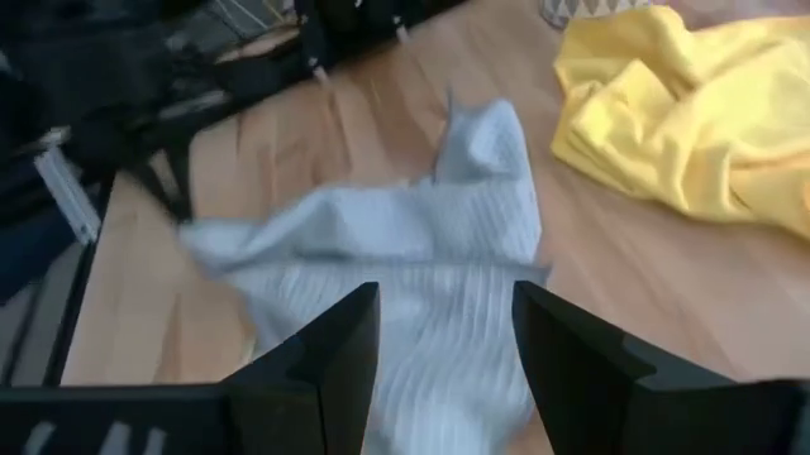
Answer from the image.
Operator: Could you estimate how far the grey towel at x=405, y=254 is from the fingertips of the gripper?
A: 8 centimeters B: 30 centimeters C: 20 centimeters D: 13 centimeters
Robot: C
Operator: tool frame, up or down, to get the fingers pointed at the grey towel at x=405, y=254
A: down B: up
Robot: A
